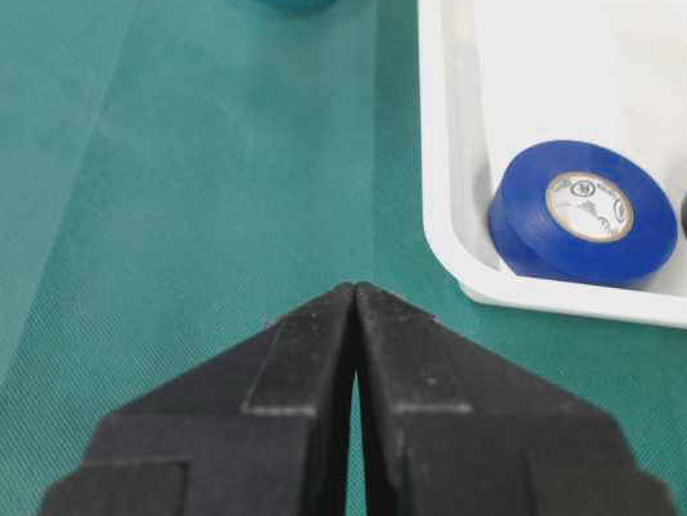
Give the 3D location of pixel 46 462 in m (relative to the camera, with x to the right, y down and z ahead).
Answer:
(-0.096, 0.066, 0.269)

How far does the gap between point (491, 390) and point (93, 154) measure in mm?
295

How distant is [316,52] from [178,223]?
128 millimetres

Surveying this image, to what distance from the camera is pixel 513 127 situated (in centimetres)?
40.6

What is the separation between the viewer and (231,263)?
0.329 meters

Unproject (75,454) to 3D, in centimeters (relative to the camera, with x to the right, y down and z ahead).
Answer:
(-8.7, 6.4, 27.2)

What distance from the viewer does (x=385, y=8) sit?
0.447m

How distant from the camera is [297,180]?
36.2 cm

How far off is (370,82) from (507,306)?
0.136 meters

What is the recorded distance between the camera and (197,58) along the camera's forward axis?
39.8cm

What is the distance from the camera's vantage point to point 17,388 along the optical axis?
28.3 centimetres

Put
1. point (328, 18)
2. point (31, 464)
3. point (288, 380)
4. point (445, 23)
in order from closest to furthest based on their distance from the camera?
point (288, 380) < point (31, 464) < point (445, 23) < point (328, 18)

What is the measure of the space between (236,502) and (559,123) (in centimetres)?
37.5

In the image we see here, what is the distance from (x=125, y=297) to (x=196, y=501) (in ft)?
0.834

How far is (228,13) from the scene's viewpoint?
42.2 centimetres

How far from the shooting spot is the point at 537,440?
0.245 ft

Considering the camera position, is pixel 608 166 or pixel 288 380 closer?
pixel 288 380

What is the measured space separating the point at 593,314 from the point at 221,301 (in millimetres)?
138

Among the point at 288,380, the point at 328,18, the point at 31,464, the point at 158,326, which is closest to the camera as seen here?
the point at 288,380

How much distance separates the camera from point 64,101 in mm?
367

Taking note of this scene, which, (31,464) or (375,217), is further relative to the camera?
(375,217)

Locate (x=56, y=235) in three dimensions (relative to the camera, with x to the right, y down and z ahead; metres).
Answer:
(-0.110, -0.009, 0.323)

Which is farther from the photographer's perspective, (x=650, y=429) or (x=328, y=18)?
(x=328, y=18)
